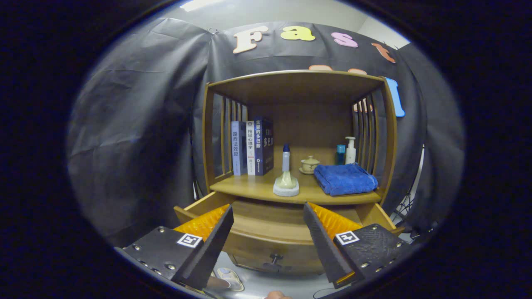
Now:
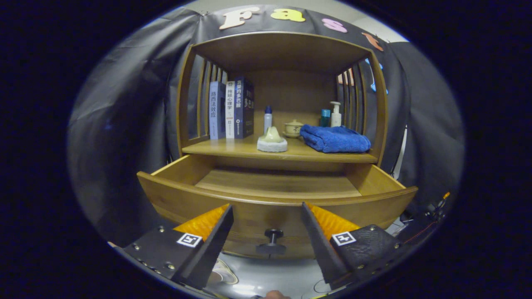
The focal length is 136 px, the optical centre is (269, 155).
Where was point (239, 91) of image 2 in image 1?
[258, 131]
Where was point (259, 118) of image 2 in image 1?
[278, 153]
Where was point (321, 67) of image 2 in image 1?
[336, 99]
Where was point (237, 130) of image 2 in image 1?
[258, 168]
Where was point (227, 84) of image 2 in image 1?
[247, 123]
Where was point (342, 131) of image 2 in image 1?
[354, 169]
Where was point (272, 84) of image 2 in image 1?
[290, 118]
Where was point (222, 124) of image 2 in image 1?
[244, 162]
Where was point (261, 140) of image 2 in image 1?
[276, 185]
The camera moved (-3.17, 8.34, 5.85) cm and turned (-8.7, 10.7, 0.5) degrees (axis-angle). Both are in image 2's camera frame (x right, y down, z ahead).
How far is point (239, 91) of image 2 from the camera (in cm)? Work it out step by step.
Match in image 1: (258, 131)
Lens distortion: too large to triangulate
Depth by eye ≈ 45.0 cm
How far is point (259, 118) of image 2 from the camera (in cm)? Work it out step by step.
Match in image 1: (278, 153)
Lens distortion: too large to triangulate
Depth by eye ≈ 64.0 cm
